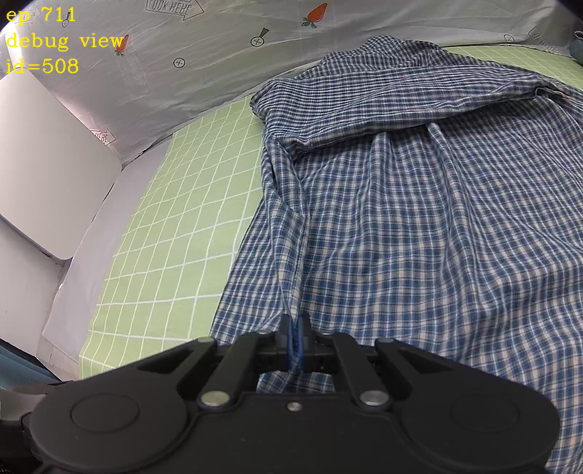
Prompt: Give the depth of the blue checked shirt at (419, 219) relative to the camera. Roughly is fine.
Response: Close to 22 cm.

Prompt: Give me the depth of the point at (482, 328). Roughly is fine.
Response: Depth: 14 cm.

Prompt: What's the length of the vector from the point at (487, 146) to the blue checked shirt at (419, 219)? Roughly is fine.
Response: approx 13 cm

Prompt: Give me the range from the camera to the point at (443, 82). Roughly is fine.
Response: 26 cm from the camera.

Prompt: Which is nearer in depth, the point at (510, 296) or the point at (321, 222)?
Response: The point at (510, 296) is closer.

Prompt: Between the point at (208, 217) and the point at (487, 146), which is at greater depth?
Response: The point at (208, 217) lies farther out.

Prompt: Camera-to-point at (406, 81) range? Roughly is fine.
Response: The depth is 29 cm.

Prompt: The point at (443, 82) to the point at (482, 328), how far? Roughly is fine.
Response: Around 30 cm, point to point.

